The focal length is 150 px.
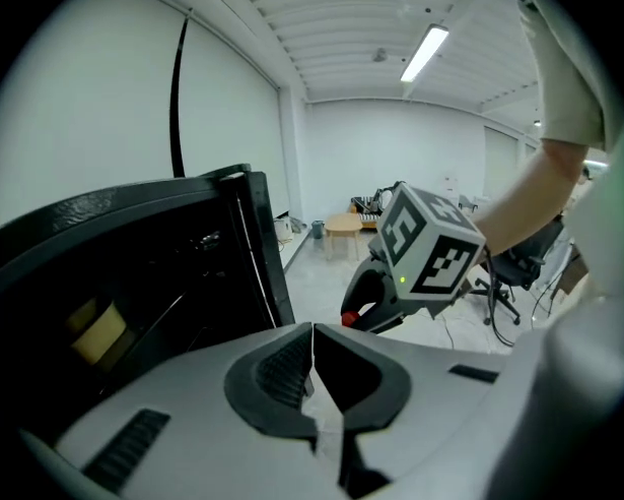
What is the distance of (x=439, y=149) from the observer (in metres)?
2.39

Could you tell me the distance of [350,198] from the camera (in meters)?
3.13

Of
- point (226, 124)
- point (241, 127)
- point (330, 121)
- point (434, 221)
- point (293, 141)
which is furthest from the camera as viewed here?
point (330, 121)

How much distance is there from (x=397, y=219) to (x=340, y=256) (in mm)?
2122

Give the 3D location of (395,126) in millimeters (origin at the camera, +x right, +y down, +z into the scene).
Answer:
(1712, -2533, 2397)

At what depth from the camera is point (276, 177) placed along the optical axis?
2.00 metres

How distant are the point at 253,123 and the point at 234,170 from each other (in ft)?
5.80

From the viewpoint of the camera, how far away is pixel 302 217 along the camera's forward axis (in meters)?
2.57

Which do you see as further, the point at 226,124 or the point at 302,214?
the point at 302,214

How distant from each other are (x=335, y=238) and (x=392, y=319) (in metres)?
2.80

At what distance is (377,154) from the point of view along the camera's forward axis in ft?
8.84

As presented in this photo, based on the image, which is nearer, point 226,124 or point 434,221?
point 434,221

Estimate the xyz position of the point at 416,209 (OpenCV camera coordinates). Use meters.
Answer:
(0.079, -0.030, 0.100)

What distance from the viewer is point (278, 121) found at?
1.91m

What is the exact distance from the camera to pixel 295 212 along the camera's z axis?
8.355 feet

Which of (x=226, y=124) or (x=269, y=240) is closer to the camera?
(x=269, y=240)

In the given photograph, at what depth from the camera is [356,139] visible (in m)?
2.63

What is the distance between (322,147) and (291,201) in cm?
142.6

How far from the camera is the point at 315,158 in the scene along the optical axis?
2.87 m

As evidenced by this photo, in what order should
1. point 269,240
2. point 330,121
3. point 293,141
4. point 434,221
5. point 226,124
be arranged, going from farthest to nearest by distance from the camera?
1. point 330,121
2. point 293,141
3. point 226,124
4. point 269,240
5. point 434,221

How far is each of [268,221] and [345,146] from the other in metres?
3.26

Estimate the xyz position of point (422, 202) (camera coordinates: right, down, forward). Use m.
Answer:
(0.084, -0.036, 0.099)

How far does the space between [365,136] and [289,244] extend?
267.4 cm
